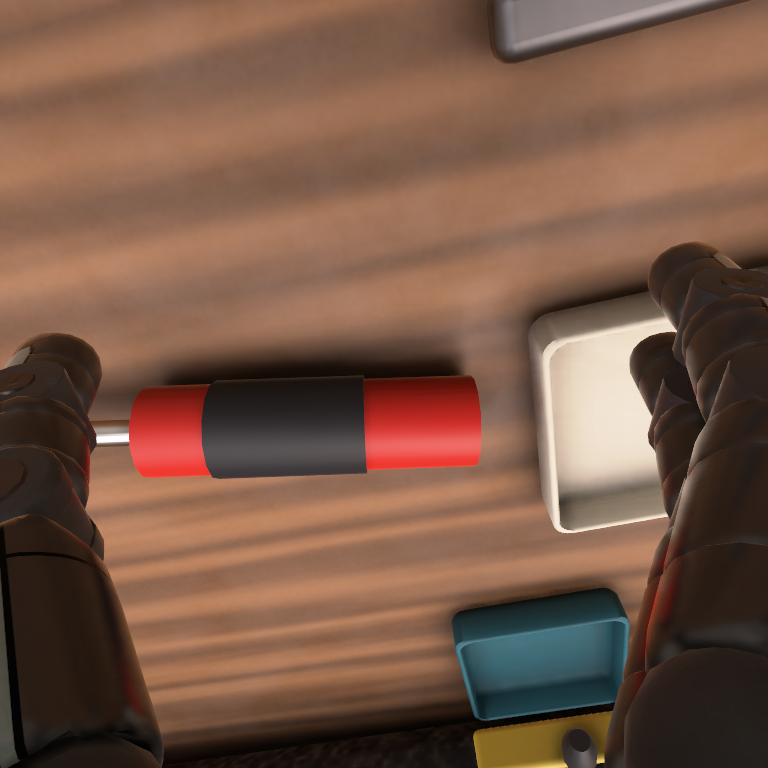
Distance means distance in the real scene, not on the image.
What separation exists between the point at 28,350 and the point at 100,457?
0.397 ft

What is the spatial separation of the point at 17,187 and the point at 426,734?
0.375 metres

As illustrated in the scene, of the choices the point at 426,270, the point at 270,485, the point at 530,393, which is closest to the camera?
the point at 426,270

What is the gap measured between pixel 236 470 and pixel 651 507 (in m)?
0.175

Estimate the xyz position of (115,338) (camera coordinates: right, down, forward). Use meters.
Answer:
(-0.099, -0.017, 0.192)

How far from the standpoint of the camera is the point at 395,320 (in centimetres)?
19.1

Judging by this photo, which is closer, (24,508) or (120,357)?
(24,508)

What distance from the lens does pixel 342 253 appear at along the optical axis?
177mm

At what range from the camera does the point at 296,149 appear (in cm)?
15.8

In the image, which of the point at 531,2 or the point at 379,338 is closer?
the point at 531,2

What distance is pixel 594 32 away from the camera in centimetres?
12.7

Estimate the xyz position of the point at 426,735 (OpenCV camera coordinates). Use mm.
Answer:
(28, 233, 345)

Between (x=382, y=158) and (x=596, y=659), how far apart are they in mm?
316

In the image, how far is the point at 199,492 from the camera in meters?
0.236

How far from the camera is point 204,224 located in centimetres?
17.0

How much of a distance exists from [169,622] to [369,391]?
0.669 ft

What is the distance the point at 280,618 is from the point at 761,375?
0.280 metres

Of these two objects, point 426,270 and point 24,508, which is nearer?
point 24,508

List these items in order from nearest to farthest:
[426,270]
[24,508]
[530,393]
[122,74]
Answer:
[24,508] → [122,74] → [426,270] → [530,393]

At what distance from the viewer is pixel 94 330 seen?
0.623 feet

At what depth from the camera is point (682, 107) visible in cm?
15.5

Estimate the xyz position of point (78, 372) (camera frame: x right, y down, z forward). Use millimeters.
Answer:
(-68, -3, 116)

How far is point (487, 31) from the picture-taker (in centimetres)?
14.3
